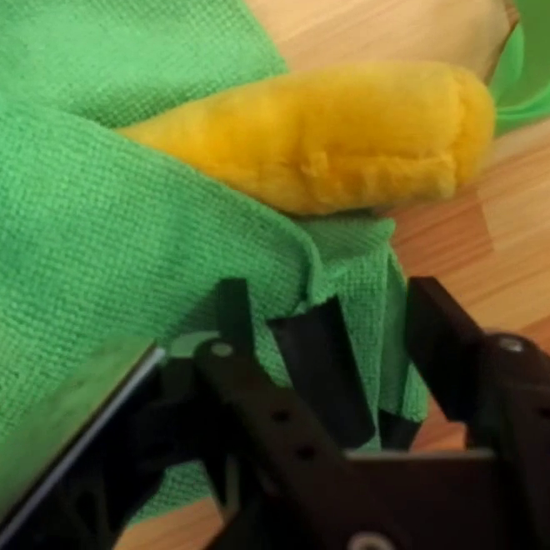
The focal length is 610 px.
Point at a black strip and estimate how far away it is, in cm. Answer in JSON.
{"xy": [324, 372], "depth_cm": 17.8}
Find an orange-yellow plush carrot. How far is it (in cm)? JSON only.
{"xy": [358, 137], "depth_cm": 14.9}
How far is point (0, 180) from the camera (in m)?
0.157
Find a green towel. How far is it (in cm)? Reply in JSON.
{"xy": [33, 200], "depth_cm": 15.9}
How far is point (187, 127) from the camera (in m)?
0.162
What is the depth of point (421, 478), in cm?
9.0
